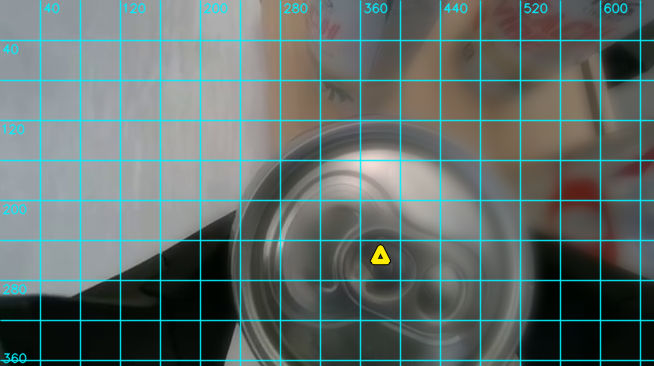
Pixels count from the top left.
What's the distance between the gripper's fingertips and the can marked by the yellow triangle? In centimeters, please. Estimated at 3.3 cm.
